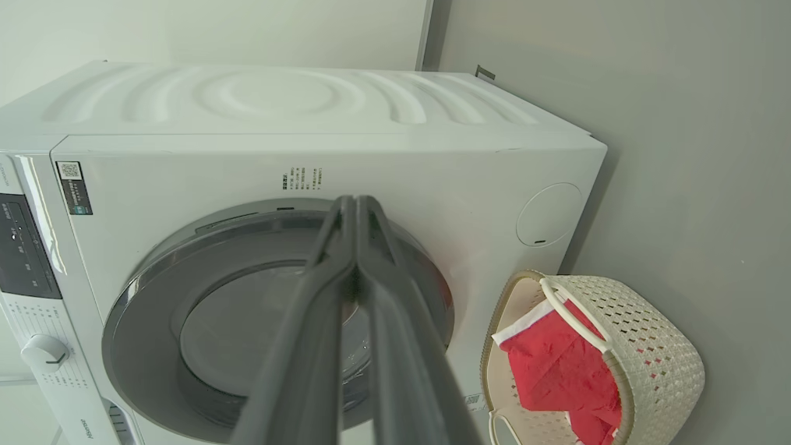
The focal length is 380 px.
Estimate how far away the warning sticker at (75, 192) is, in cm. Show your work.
Real span ~ 5.9 cm
Edges: (67, 161), (81, 214)
Span in the image = sqrt((81 - 67)**2 + (214 - 161)**2) = 55 px
Depth = focal length * real span / span in the image = 380 * 5.9 / 55 = 40.8 cm
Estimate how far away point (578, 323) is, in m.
0.42
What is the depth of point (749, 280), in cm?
37.2
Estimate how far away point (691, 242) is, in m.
0.44
